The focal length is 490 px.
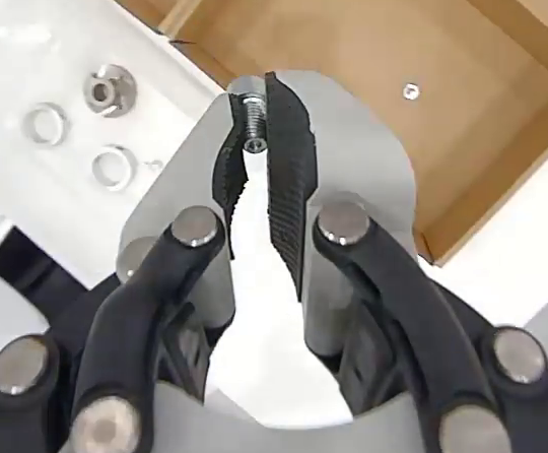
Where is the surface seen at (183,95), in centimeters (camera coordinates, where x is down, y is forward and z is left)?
(-13.1, 49.1, 10.2)

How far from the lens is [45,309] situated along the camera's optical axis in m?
1.047

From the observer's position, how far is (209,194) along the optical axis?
0.324 feet

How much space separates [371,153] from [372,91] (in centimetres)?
38.3

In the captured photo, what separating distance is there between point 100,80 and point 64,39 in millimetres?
72

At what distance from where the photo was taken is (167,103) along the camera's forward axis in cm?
49.6

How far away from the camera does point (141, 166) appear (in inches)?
20.70

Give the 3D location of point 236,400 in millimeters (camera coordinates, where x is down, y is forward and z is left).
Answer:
(193, 608, 48)

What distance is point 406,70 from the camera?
0.447 metres

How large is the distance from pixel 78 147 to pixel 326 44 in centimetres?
28.8

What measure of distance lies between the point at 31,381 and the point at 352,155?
6.5 cm

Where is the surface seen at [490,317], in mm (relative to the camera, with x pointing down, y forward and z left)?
(95, 523, -216)

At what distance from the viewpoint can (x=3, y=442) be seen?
7.1cm

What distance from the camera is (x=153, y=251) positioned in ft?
0.288

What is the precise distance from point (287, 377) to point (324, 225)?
52.5 centimetres

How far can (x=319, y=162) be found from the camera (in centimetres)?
9.9

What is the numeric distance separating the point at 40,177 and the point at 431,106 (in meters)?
0.426

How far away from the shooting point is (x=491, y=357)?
76 mm

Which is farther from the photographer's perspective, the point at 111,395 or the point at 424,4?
the point at 424,4
